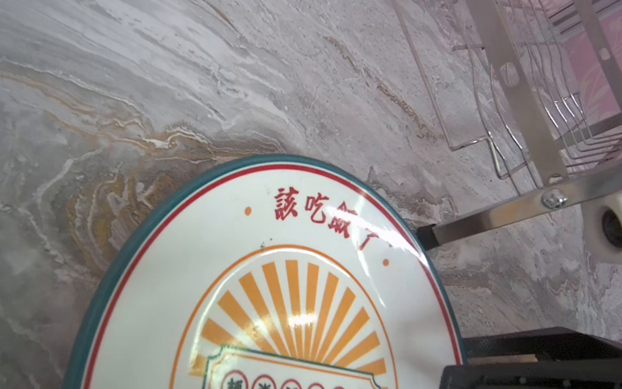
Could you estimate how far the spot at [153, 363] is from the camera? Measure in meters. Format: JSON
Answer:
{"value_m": 0.12}
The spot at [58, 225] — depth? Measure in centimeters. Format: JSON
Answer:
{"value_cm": 12}
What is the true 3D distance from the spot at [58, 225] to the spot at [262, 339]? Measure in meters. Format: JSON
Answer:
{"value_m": 0.09}
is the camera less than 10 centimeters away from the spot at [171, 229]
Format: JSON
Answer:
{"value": false}
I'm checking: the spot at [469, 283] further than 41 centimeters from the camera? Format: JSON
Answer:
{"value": false}
